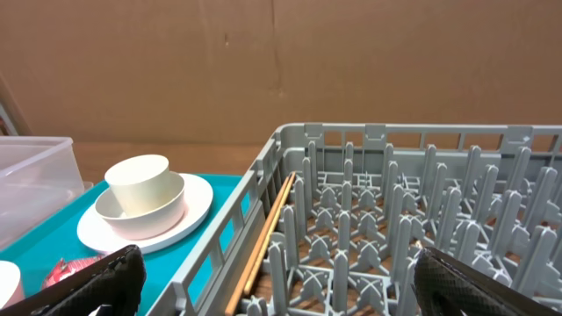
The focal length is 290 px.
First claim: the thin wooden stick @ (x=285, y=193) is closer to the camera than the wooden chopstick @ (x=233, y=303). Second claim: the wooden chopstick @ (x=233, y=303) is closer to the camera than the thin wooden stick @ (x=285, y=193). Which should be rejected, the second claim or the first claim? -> the first claim
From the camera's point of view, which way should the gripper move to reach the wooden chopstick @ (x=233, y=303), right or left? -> left
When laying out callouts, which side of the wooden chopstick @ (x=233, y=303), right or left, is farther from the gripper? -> left
